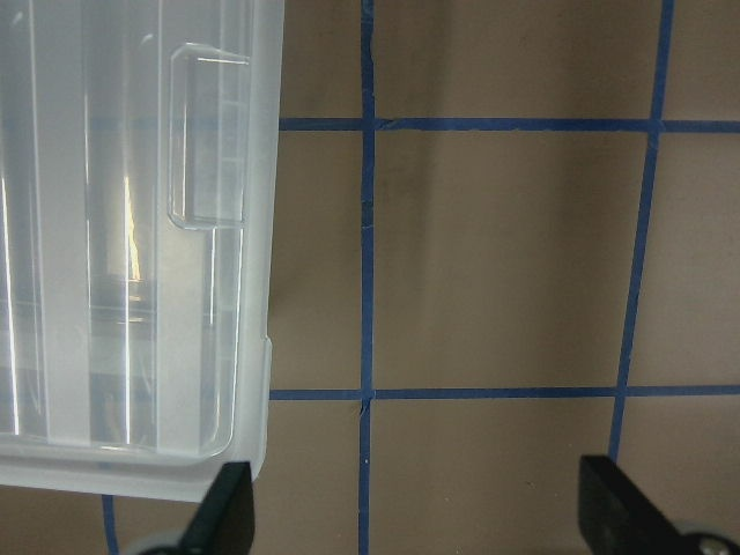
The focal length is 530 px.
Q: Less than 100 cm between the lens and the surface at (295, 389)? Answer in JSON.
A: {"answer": true}
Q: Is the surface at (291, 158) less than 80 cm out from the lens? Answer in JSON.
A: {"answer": true}
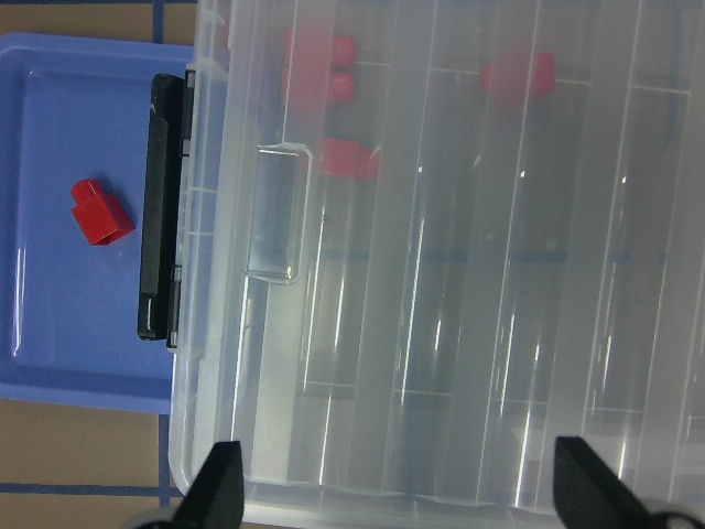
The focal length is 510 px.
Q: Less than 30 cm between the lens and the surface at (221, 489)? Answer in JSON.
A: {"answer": true}
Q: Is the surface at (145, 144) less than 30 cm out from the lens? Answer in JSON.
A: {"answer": false}
